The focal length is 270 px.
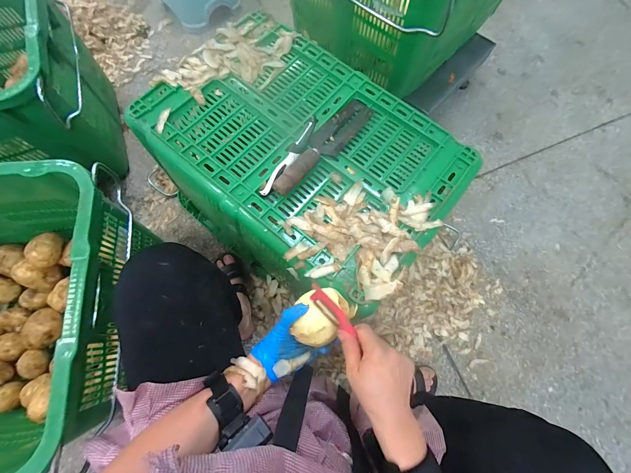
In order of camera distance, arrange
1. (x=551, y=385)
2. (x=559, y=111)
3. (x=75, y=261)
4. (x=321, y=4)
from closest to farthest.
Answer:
(x=75, y=261), (x=321, y=4), (x=551, y=385), (x=559, y=111)

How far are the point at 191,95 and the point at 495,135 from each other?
95.2 cm

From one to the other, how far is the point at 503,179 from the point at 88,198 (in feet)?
3.561

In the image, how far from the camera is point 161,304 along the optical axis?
315 mm

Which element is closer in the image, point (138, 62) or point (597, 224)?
point (597, 224)

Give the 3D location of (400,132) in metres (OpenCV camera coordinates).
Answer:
(0.160, -0.195, 0.508)

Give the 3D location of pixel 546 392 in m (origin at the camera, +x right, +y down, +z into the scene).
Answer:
(0.599, 0.406, 0.703)

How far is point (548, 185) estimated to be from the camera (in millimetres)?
876

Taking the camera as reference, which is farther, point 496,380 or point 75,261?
point 496,380

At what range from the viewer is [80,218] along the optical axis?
430 millimetres

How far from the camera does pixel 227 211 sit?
1.538 feet

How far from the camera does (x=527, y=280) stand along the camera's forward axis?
2.649ft

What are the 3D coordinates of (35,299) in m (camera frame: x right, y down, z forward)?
(-0.685, 0.155, 0.663)

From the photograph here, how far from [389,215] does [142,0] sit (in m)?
1.185

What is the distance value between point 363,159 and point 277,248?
0.225m

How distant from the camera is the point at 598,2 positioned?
1059mm

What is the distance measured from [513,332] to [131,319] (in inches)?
35.30

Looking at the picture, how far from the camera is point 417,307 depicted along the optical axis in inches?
29.18

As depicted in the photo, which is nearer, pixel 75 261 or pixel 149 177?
pixel 75 261

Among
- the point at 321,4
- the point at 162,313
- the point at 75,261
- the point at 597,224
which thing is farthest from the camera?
the point at 597,224

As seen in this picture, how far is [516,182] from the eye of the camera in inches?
34.69

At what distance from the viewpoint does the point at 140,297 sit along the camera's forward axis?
0.314 meters

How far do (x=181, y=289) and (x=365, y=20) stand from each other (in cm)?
64.4
